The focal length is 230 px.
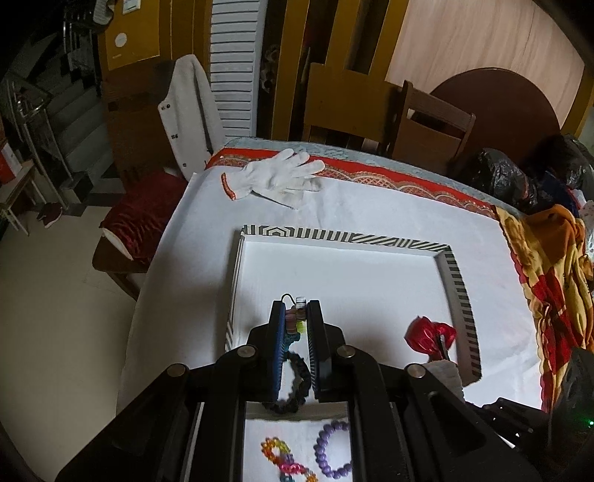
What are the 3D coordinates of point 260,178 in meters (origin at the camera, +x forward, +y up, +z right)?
(0.378, 0.121, -0.065)

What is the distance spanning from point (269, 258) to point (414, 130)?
2.612 ft

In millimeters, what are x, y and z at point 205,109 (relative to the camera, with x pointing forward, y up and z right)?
(656, 501, -329)

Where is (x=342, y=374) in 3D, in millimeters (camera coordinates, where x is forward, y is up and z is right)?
(72, -45, 16)

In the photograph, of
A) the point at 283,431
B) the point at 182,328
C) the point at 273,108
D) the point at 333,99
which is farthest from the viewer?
the point at 273,108

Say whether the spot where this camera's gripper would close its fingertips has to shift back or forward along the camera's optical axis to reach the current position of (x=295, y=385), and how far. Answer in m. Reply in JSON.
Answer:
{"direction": "forward", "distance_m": 0.086}

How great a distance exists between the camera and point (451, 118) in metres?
0.669

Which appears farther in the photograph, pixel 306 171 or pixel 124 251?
pixel 124 251

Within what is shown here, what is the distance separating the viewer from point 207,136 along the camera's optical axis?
2.435ft

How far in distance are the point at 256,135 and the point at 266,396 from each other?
119.3 centimetres

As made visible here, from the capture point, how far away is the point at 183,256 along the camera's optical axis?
0.289 m

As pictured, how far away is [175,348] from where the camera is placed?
220mm

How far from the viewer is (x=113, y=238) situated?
628mm

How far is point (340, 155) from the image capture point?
0.481 m

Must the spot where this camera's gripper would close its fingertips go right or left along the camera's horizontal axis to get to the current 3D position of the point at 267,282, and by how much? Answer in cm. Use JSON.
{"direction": "left", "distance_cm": 3.8}

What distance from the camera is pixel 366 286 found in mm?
299

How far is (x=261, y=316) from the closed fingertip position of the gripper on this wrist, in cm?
14.2

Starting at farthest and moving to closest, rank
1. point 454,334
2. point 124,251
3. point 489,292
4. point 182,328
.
1. point 124,251
2. point 489,292
3. point 454,334
4. point 182,328

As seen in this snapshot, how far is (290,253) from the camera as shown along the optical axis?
0.311m

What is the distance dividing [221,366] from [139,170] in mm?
1011

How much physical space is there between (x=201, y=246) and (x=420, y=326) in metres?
0.323

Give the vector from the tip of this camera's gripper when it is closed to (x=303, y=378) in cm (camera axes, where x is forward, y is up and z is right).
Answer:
(8.7, -10.5, 0.6)

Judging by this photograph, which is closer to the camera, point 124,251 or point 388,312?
point 388,312

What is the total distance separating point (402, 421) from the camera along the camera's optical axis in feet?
0.176

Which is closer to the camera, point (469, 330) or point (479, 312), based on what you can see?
point (469, 330)

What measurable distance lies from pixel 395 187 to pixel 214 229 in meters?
0.369

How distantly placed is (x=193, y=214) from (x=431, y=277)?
0.394 metres
